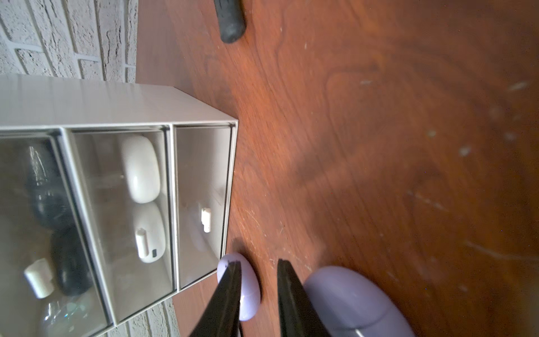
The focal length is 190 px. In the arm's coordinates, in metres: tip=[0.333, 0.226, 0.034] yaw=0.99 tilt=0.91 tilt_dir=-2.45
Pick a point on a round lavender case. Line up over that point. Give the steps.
Round lavender case: at (249, 300)
Spot straight below the gripper: (298, 250)
Gap right in the picture ~ -0.031 m
Gap up in the picture ~ -0.050 m
Picture right, in the arm's axes = (cos(yaw), sin(yaw)) = (cos(0.99), sin(0.99)) = (0.549, 0.836)
Picture up, in the arm's axes = (-sin(yaw), cos(yaw)) = (-0.836, 0.549)
Move = gap right * picture right + gap up * picture up = -0.031 * (0.549, 0.836) + (-0.050) * (-0.836, 0.549) = (0.025, -0.053) m
New position = tip + move = (0.333, 0.226) + (0.025, -0.053) = (0.358, 0.173) m
Length of the move = sqrt(0.025**2 + (-0.053)**2) = 0.059 m
Lined up before the move (within 0.02 m)? 0.059 >= 0.02, so no
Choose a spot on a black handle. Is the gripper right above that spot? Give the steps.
Black handle: at (231, 19)
Spot straight below the gripper: (298, 250)
Gap right in the picture ~ -0.053 m
Gap up in the picture ~ 0.127 m
Picture right, in the arm's axes = (cos(yaw), sin(yaw)) = (cos(0.99), sin(0.99)) = (0.549, 0.836)
Picture up, in the arm's axes = (-sin(yaw), cos(yaw)) = (-0.836, 0.549)
Move = gap right * picture right + gap up * picture up = -0.053 * (0.549, 0.836) + 0.127 * (-0.836, 0.549) = (-0.135, 0.025) m
New position = tip + move = (0.333, 0.226) + (-0.135, 0.025) = (0.198, 0.251) m
Length of the move = sqrt((-0.135)**2 + 0.025**2) = 0.137 m
Lined up (within 0.02 m)? 0.137 >= 0.02, so no
